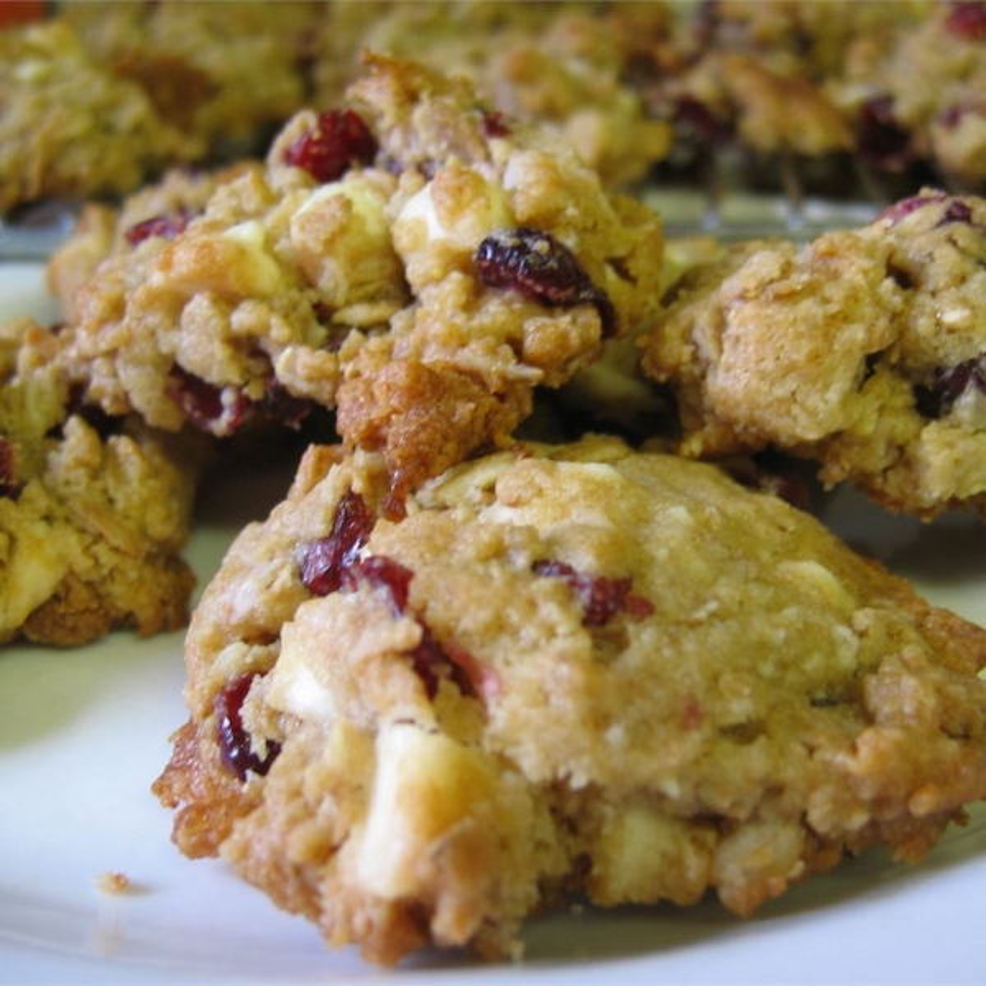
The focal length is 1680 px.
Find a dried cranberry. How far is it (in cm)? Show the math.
Pixel: (539, 271)
Edge pixels: (482, 242), (612, 308)
Apparent span = sqrt((612 - 482)^2 + (308 - 242)^2) = 146 px
Actual span: about 1.4 cm
Distance from the camera = focal length * actual span / apparent span = 1680 * 1.4 / 146 = 16.1 cm
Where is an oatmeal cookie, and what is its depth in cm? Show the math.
Pixel: (373, 281)
Edge pixels: (63, 350), (659, 222)
Apparent span = sqrt((659 - 63)^2 + (350 - 222)^2) = 610 px
Actual span: about 6.2 cm
Distance from the camera = focal length * actual span / apparent span = 1680 * 6.2 / 610 = 17.1 cm
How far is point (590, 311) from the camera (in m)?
0.164
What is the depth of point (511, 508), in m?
0.152
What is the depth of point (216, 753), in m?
0.150
